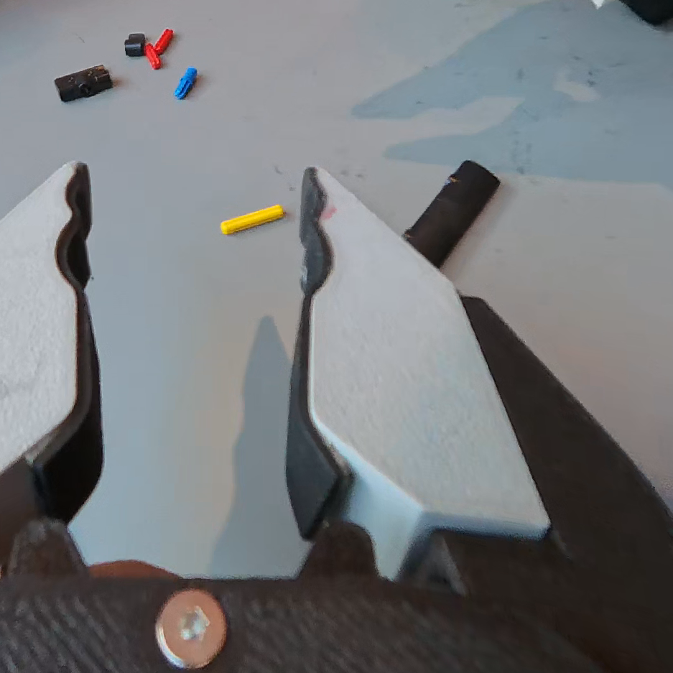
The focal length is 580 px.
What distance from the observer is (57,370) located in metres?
0.07

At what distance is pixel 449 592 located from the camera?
2.68 inches

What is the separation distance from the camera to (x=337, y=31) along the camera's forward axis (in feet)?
0.85

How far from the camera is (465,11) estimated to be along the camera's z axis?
27.6 centimetres

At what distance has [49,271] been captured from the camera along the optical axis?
0.287 feet

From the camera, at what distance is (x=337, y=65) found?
25.0 cm

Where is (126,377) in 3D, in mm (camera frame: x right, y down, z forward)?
(-68, 13, 178)

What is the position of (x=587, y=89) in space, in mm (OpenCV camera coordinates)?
(101, -106, 260)

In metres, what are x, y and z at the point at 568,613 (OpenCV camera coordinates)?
(0.020, 0.025, 0.067)

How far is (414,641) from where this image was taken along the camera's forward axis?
5.8cm

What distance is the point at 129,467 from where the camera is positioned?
169 millimetres

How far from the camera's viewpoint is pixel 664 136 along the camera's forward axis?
0.828 ft
